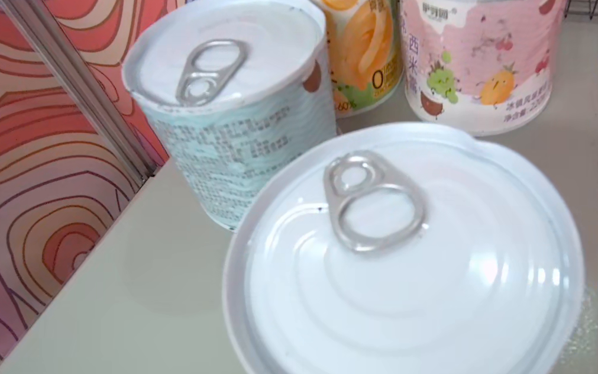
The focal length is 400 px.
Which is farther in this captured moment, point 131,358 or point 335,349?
point 131,358

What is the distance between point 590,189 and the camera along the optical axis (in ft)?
0.484

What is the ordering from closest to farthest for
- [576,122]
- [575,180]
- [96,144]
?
[575,180] → [576,122] → [96,144]

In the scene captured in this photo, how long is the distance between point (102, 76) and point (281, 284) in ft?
2.448

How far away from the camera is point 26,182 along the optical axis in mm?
710

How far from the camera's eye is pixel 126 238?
199mm

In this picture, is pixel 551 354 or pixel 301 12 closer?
pixel 551 354

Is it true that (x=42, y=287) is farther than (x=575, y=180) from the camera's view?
Yes

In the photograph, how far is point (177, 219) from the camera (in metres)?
0.198

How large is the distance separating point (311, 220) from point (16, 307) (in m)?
0.773

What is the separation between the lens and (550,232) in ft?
0.246

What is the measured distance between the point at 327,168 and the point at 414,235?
0.100ft

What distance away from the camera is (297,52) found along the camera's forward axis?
0.152m

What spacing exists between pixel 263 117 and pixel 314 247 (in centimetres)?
6.3

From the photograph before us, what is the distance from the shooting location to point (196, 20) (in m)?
0.183

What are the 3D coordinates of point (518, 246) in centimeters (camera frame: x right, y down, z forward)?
(4.6, 1.2, 7.6)

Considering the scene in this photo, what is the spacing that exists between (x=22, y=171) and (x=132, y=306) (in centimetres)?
63.4

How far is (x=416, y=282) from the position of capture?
0.258 feet

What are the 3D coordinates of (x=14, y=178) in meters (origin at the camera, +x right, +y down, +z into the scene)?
(-0.412, -0.005, 0.693)

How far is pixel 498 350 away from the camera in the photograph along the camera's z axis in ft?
0.210

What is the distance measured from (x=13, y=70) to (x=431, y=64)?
69.0cm

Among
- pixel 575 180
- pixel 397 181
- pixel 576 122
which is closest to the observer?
pixel 397 181

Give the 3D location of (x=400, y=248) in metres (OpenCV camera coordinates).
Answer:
(0.022, 0.013, 0.084)
